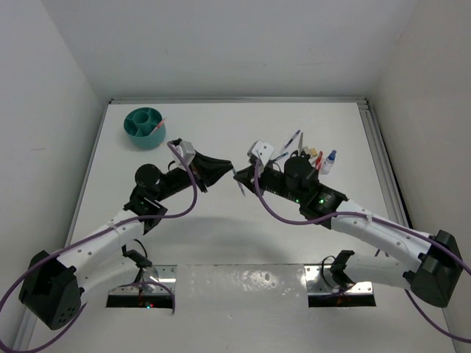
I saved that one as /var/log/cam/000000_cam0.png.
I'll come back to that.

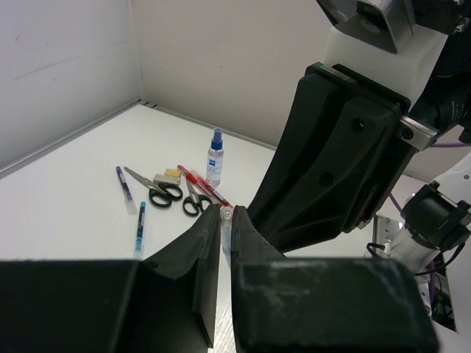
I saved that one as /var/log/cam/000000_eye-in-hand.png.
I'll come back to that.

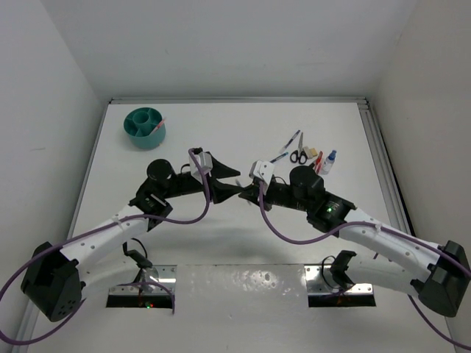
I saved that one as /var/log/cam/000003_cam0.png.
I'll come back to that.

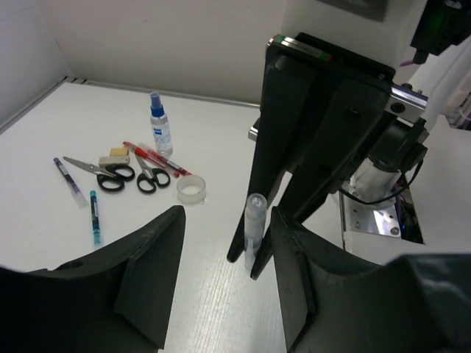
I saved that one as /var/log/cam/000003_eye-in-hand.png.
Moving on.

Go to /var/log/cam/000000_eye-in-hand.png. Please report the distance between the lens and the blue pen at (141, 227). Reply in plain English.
The distance between the camera and the blue pen at (141, 227) comes out to 0.495 m.

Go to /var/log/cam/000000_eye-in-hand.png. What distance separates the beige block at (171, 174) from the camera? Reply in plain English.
The photo places the beige block at (171, 174) at a depth of 0.609 m.

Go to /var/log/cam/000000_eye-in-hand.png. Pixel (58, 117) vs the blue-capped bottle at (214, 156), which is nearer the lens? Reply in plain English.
Pixel (58, 117) and the blue-capped bottle at (214, 156) differ in depth, and the closer of them is the blue-capped bottle at (214, 156).

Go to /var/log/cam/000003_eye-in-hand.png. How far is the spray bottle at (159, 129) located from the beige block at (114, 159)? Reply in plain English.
As the crow flies, the spray bottle at (159, 129) to the beige block at (114, 159) is 0.107 m.

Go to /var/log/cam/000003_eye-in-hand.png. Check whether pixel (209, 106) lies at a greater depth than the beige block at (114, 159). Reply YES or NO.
YES

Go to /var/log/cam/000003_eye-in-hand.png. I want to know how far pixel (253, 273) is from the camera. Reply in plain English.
Pixel (253, 273) appears at a camera distance of 0.175 m.

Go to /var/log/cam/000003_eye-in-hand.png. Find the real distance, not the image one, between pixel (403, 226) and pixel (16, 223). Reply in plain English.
The segment joining pixel (403, 226) and pixel (16, 223) has a length of 0.624 m.

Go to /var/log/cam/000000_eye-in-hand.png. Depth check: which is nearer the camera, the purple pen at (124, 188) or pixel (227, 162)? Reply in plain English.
Of the two, the purple pen at (124, 188) and pixel (227, 162), the one nearest the camera is the purple pen at (124, 188).

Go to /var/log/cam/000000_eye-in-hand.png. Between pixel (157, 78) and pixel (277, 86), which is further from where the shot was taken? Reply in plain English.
For pixel (277, 86) versus pixel (157, 78), the deeper object is pixel (157, 78).

